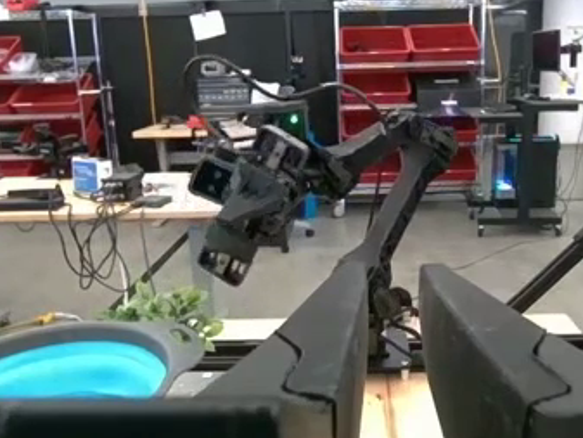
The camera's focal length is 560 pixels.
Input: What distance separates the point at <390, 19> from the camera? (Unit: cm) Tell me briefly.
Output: The point at <390, 19> is at a depth of 453.5cm.
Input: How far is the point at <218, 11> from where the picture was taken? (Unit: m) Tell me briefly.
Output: The point at <218, 11> lies at roughly 4.899m from the camera.
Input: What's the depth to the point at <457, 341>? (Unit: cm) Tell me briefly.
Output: The camera is separated from the point at <457, 341> by 8.1cm.
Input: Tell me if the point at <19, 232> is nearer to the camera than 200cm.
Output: nope
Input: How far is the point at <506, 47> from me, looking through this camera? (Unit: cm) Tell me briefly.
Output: From where the picture was taken, the point at <506, 47> is about 459.2cm away.
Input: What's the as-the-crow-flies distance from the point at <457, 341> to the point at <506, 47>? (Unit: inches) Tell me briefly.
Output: The estimated distance from the point at <506, 47> to the point at <457, 341> is 200.2in.
